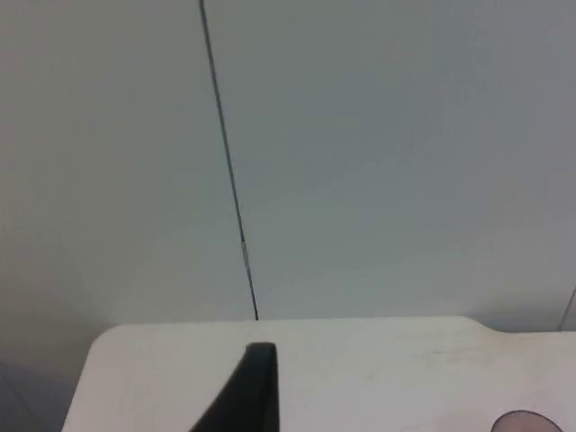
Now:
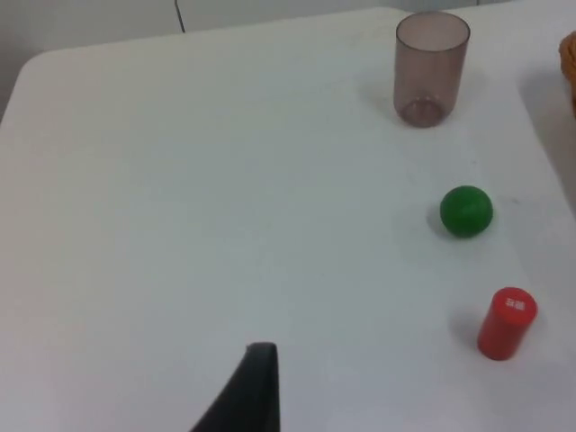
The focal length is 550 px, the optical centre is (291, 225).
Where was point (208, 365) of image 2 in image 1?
out of view
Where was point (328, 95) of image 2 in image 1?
out of view
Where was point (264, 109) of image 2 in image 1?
out of view
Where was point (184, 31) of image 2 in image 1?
[257, 319]
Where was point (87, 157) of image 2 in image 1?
out of view
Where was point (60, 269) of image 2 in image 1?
out of view
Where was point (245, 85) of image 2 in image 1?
[314, 411]
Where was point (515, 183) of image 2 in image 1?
out of view
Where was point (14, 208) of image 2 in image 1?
out of view
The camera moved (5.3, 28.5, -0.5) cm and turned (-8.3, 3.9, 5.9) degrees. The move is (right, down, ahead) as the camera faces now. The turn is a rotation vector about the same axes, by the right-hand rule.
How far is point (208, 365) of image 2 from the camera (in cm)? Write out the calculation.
Match in image 1: out of view, so can't triangulate
Depth by eye ≈ 43.2 cm
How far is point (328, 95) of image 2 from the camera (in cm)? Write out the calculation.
Match in image 1: out of view, so can't triangulate
Depth by eye ≈ 63.7 cm
